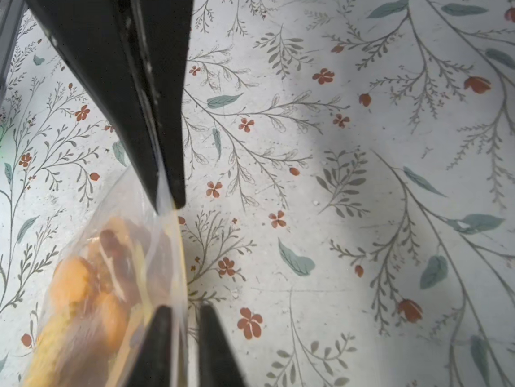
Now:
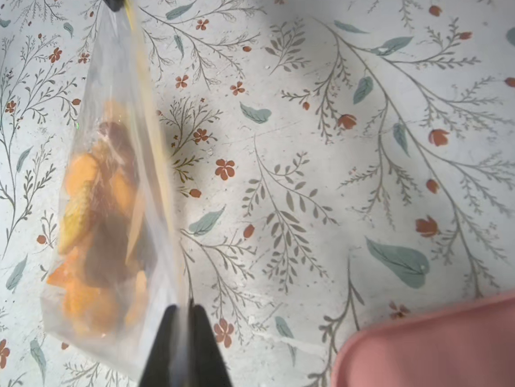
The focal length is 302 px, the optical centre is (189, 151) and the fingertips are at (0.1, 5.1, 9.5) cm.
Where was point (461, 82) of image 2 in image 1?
out of view
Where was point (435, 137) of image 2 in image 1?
out of view
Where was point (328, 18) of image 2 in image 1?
[396, 161]
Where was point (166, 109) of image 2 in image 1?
[191, 219]
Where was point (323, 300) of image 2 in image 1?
out of view
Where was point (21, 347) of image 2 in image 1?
out of view
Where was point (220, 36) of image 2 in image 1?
[264, 145]
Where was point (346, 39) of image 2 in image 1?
[417, 196]
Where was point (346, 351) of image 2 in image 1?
out of view
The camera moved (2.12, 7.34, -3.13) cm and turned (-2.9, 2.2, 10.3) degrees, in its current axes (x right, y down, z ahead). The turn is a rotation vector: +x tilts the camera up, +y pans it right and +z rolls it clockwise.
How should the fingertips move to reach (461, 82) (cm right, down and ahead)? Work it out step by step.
In image 1: out of view, so can't triangulate
Depth: about 20.0 cm
Right of the camera: about 18.1 cm
Down from the camera: about -4.3 cm
From the fingertips = (right, down, depth) - fingertips = (18.1, -4.3, 20.0) - (0.1, 5.1, 9.5) = (18.0, -9.4, 10.5) cm
Is that point where the fingertips would close? no
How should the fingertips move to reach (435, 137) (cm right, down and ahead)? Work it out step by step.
In image 1: out of view, so can't triangulate
Depth: about 19.3 cm
Right of the camera = (x - centre x) * depth / focal length = (435 - 189) * 19.3 / 302 = 15.7 cm
Down from the camera = (y - centre y) * depth / focal length = (137 - 151) * 19.3 / 302 = -0.9 cm
From the fingertips = (right, down, depth) - fingertips = (15.7, -0.9, 19.3) - (0.1, 5.1, 9.5) = (15.6, -6.0, 9.8) cm
Is that point where the fingertips would close? no
